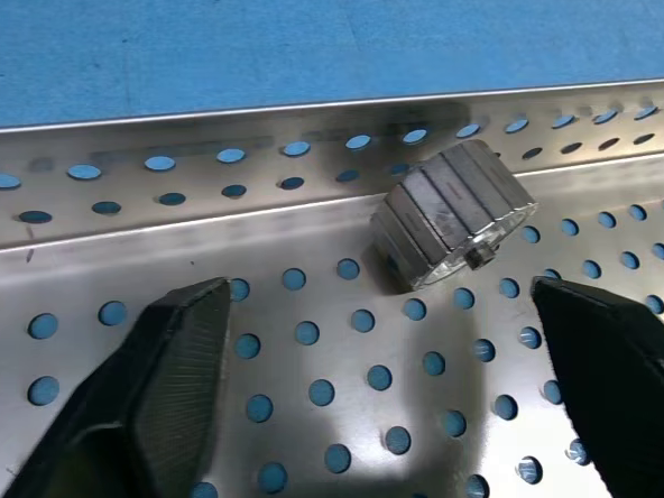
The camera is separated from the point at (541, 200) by 5.5 in.
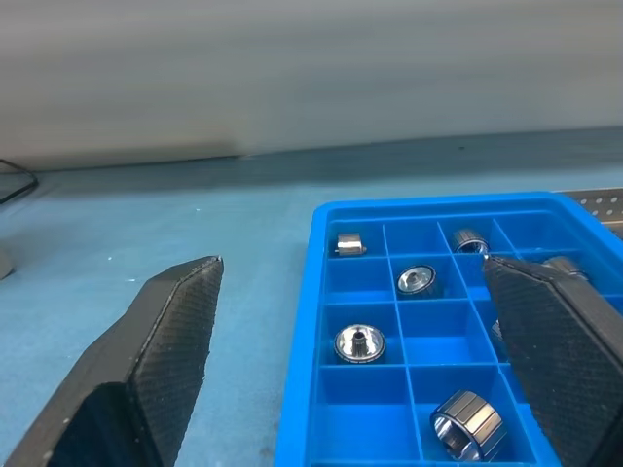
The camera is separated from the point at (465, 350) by 10.3 in.
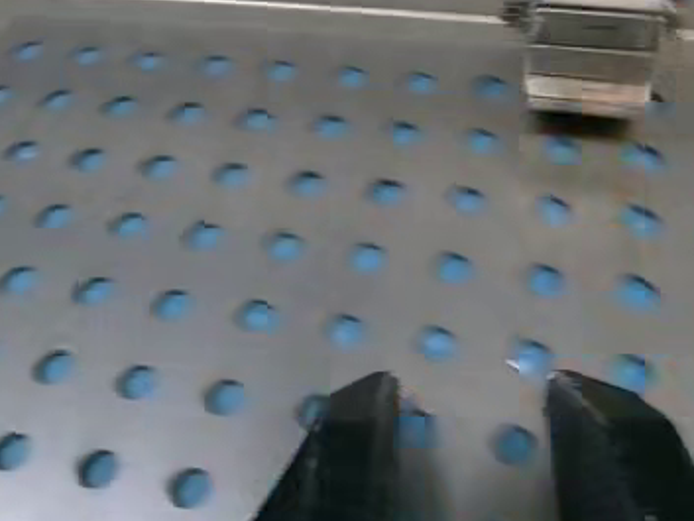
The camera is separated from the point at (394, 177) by 5.7 in.
